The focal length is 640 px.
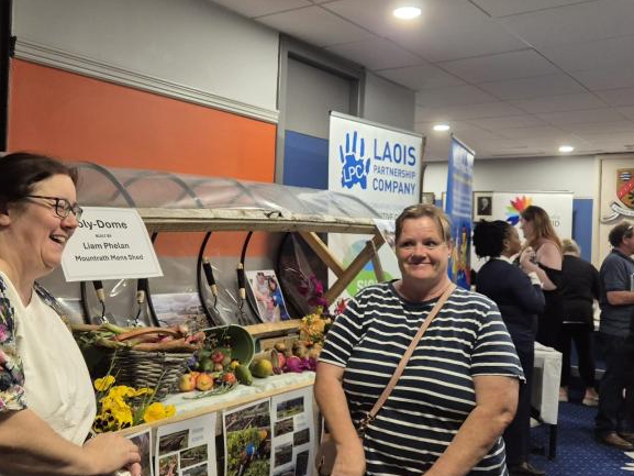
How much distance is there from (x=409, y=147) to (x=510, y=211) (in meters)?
4.56

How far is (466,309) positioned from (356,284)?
2.31m

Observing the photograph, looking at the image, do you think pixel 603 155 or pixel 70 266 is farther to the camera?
pixel 603 155

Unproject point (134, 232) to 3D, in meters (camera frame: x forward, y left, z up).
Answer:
(1.98, 0.57, 0.02)

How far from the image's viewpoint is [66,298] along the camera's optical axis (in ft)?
7.76

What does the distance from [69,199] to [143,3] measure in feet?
6.89

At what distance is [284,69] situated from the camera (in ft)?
13.0

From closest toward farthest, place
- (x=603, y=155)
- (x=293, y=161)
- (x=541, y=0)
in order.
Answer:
(x=541, y=0) < (x=293, y=161) < (x=603, y=155)

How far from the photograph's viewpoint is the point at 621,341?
4274mm

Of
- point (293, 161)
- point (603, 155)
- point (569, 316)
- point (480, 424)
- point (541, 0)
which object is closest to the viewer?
point (480, 424)

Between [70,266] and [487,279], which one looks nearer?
[70,266]

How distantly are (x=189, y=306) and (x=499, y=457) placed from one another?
1.67 m

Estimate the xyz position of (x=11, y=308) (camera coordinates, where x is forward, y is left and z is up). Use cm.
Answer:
(114, 56, -13)

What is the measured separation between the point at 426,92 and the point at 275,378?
11.8 ft

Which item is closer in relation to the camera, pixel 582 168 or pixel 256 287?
pixel 256 287

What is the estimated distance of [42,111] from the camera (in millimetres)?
2677

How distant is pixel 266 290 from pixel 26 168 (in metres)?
2.16

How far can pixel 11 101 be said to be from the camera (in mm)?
2551

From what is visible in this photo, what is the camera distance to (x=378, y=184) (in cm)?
435

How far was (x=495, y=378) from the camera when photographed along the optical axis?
60.4 inches

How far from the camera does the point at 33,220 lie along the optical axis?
123 cm

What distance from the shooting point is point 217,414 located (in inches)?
82.8

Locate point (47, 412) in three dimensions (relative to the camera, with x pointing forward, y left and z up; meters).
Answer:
(1.18, 0.51, -0.33)
